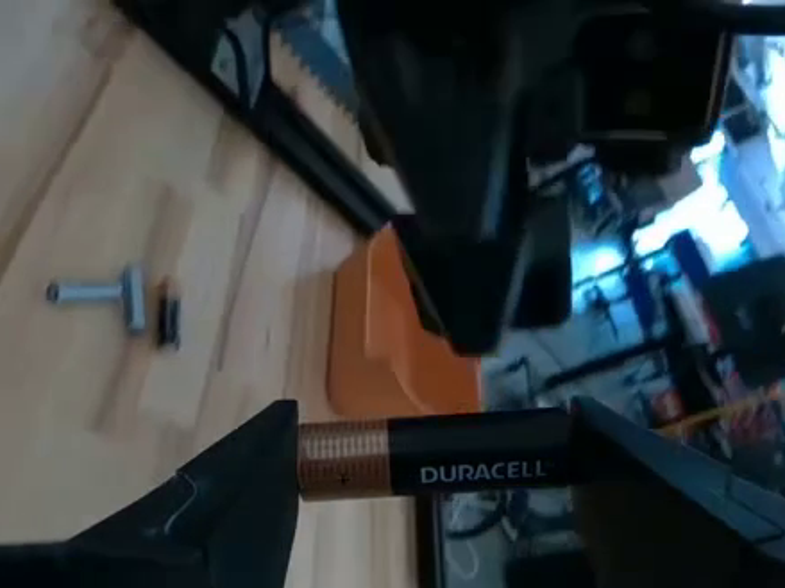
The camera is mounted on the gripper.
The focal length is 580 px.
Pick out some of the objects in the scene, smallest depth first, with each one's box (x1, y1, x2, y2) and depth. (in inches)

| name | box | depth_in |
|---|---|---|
| metal bolt | [46, 265, 147, 334] | 14.0 |
| orange plastic bin | [327, 227, 481, 418] | 17.6 |

